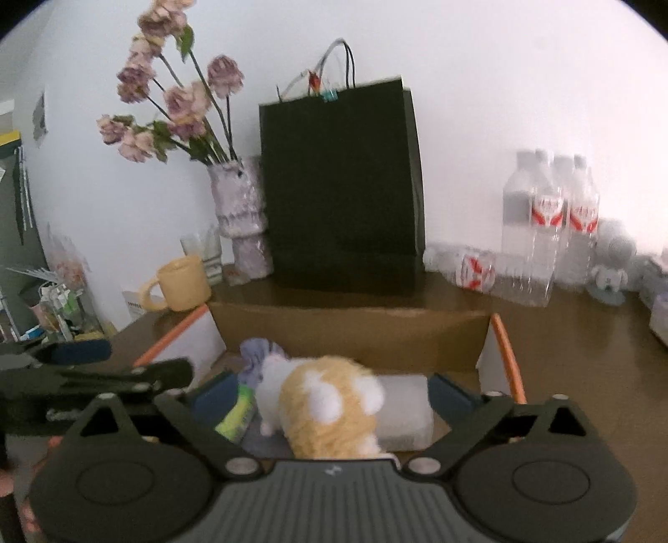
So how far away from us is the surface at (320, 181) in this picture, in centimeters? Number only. 46.0
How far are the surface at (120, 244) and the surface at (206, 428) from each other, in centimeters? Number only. 129.1
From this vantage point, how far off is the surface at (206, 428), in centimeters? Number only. 6.7
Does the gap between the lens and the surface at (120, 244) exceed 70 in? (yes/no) No.
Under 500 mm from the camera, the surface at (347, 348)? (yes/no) Yes.
